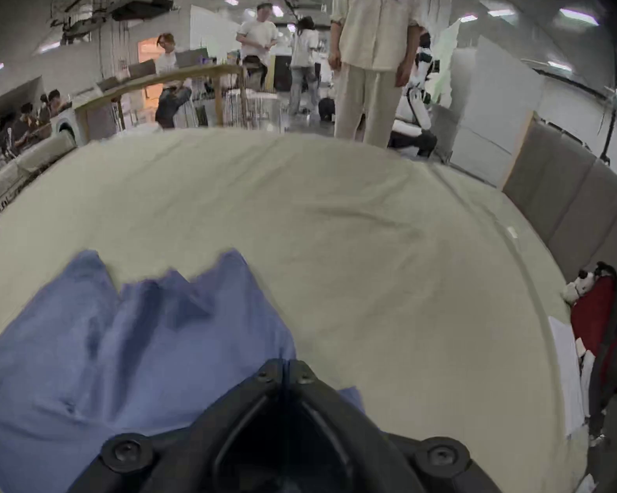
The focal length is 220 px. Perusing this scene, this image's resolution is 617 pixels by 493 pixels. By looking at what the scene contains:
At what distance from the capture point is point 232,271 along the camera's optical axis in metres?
0.23

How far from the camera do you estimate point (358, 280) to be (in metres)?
0.25

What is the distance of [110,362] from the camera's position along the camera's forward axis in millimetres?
126

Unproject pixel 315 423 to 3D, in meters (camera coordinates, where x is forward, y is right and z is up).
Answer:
(0.061, 0.004, -0.061)

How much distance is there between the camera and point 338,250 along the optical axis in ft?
0.94

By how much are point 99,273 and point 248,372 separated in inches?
8.93

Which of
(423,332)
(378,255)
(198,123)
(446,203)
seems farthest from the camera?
(198,123)

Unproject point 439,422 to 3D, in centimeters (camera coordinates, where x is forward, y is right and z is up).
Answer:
(14.0, 12.7, -15.8)

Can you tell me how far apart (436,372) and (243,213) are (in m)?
0.32

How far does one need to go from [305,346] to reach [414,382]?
11.2 centimetres

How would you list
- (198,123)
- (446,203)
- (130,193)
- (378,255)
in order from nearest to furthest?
1. (378,255)
2. (130,193)
3. (446,203)
4. (198,123)

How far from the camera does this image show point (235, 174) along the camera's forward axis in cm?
41.4

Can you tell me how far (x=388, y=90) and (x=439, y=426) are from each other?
1226mm

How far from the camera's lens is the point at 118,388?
0.12m

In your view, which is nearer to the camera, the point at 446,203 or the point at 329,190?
the point at 329,190

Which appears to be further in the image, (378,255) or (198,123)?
(198,123)

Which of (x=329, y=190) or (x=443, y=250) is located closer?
(x=443, y=250)

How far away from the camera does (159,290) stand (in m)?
0.19

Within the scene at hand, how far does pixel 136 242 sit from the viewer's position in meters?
0.25

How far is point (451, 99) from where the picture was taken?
2061 millimetres

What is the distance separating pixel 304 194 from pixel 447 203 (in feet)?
1.12

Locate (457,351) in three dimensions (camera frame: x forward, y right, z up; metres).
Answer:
(0.196, 0.171, -0.113)

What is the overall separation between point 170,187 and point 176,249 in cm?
18.7
